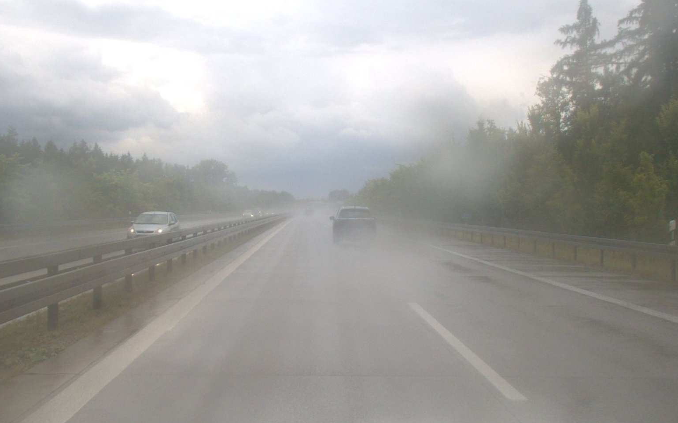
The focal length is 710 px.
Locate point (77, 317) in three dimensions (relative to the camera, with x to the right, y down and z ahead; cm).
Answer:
(-367, 142, 993)

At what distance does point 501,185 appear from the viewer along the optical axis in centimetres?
4146

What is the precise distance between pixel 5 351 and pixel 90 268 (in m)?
2.69

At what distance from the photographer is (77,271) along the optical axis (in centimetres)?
1019

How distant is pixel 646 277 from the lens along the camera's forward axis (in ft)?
54.7

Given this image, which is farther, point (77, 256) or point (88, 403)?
point (77, 256)

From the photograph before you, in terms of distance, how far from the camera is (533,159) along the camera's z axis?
36706 mm

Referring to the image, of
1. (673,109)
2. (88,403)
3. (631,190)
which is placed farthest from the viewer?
(631,190)

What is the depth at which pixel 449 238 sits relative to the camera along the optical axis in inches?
1649

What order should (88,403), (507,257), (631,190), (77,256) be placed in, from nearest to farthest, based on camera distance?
(88,403), (77,256), (631,190), (507,257)

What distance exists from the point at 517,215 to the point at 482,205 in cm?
262

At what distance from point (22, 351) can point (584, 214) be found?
27611mm

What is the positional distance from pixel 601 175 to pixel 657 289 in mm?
13809

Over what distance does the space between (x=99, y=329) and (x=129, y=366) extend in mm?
2482

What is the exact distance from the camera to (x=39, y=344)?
8.12 meters

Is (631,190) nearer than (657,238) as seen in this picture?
No

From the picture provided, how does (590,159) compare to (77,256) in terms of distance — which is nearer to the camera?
(77,256)

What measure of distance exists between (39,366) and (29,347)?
96 centimetres

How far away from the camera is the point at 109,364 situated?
6837 mm

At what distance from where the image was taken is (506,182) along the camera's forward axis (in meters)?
40.4

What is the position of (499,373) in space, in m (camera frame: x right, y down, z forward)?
(1.52, 1.46, 6.75)

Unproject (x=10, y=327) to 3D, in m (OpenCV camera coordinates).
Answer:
(-4.38, 1.48, 9.44)

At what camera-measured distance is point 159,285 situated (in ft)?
46.5
